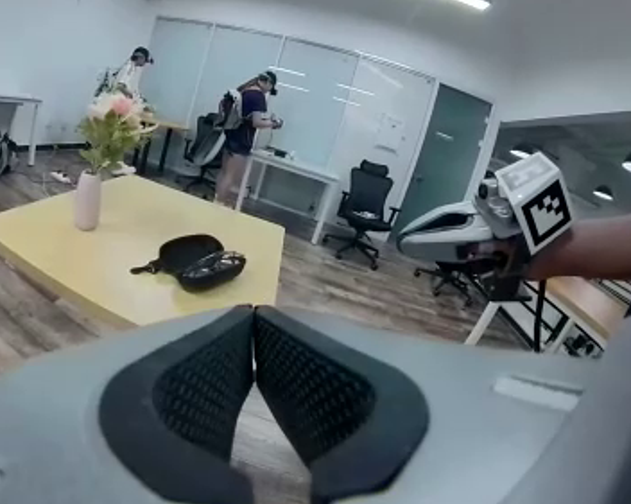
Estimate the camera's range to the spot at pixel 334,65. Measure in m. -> 3.216 m
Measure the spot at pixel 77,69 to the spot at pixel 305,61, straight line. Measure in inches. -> 127.9 in
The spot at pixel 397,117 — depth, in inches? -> 138.7 in
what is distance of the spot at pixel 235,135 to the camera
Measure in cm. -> 239.0 cm
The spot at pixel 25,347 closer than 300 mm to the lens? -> No
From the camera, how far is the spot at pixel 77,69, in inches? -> 82.6 in
